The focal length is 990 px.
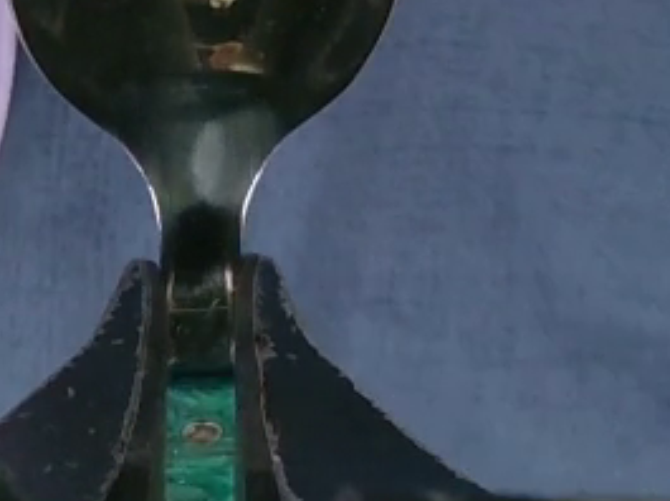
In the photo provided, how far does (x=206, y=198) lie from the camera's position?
12.8 cm

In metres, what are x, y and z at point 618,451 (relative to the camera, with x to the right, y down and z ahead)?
(0.075, 0.053, 0.279)

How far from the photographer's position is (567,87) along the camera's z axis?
0.775ft

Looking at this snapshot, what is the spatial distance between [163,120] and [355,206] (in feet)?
0.39

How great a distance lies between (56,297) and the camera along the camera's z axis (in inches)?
9.15

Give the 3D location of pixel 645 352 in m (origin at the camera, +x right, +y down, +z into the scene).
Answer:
(0.080, 0.026, 0.270)

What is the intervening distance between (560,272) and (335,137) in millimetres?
70

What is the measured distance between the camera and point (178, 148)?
0.12 m

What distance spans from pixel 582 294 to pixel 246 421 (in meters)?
0.18

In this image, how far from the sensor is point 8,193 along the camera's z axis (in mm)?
219

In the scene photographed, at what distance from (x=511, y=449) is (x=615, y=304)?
4.8 centimetres

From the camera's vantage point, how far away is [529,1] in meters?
0.22

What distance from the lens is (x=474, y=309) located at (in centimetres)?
25.5

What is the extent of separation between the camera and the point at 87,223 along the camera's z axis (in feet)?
0.74

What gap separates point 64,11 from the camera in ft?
0.37

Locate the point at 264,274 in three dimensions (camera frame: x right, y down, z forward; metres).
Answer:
(-0.010, 0.003, 0.137)
